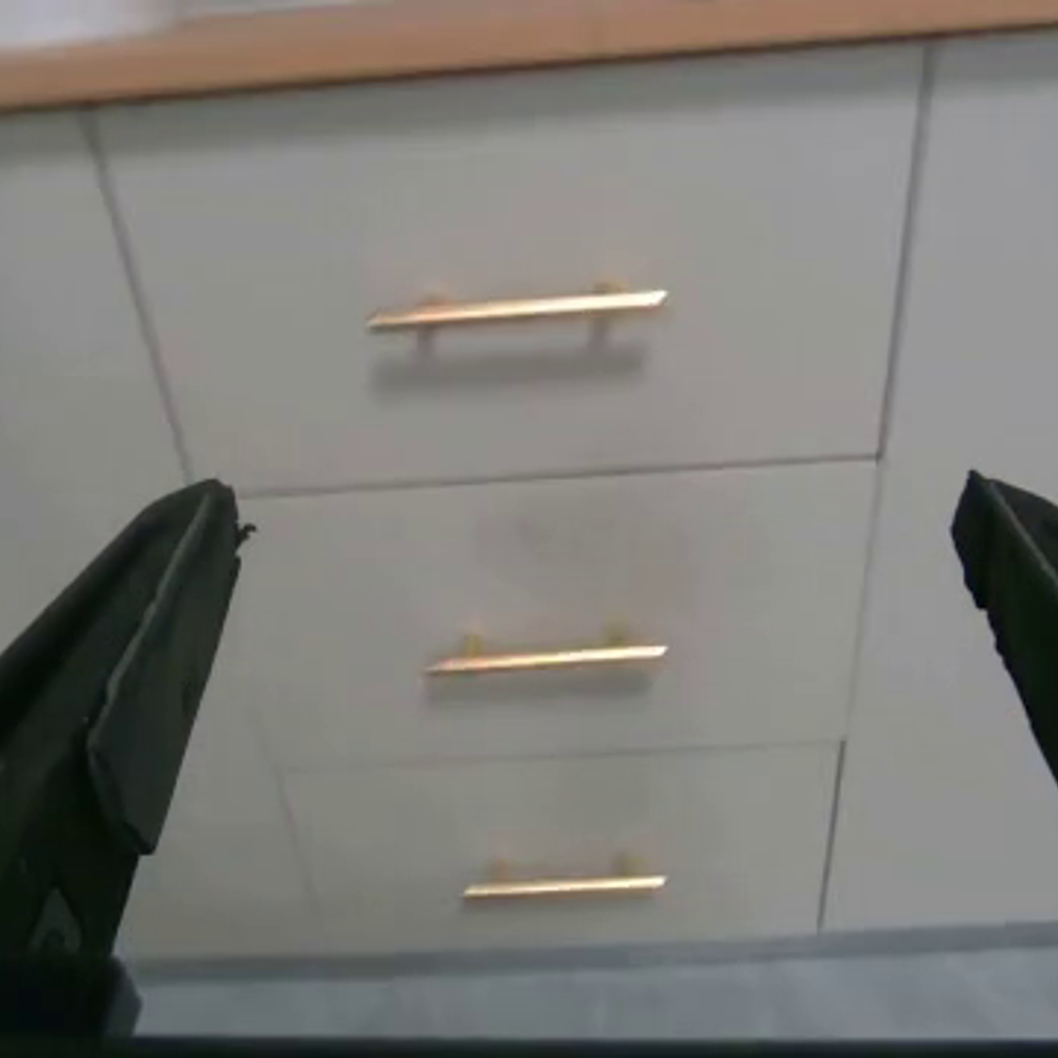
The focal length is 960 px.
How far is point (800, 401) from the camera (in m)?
0.59
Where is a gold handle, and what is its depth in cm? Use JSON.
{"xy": [512, 310], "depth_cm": 53.1}
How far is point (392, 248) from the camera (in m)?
0.53
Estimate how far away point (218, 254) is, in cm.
52.3
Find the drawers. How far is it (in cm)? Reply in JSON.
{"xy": [509, 412], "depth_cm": 58.6}
